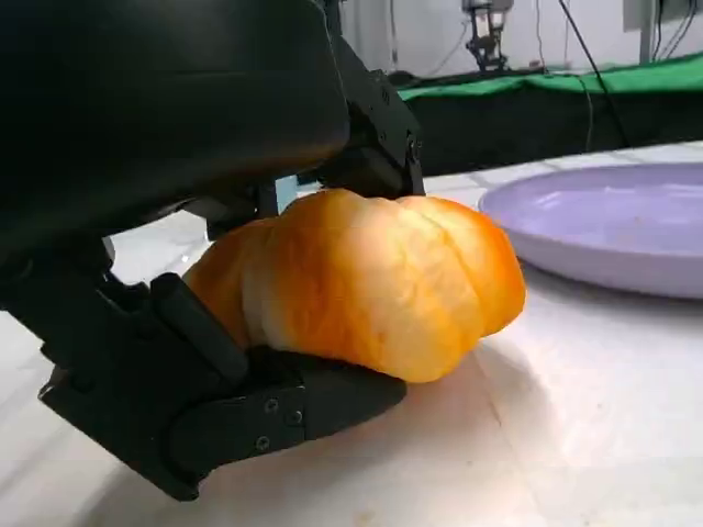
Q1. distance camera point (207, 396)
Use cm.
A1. About 8.4cm.

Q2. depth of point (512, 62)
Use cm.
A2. I'd say 182.5cm.

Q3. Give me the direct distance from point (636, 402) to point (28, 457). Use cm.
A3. Around 20.2cm.

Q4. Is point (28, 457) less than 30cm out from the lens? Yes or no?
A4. Yes.

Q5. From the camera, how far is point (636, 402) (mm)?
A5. The camera is 133mm from point (636, 402).

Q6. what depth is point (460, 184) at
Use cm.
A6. About 46.4cm from the camera.

